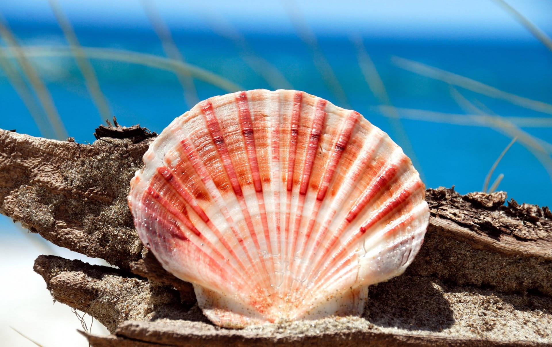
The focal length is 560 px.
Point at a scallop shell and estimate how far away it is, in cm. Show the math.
Position in the image: (278, 207)
Edge pixels: (130, 191), (426, 224)
Span in the image = sqrt((426 - 130)**2 + (224 - 191)**2) = 298 px
Real span ~ 9.8 cm
Distance from the camera = focal length * real span / span in the image = 560 * 9.8 / 298 = 18.4 cm
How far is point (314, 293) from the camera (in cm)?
17.6
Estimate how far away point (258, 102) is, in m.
0.20
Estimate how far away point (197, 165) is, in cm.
18.8
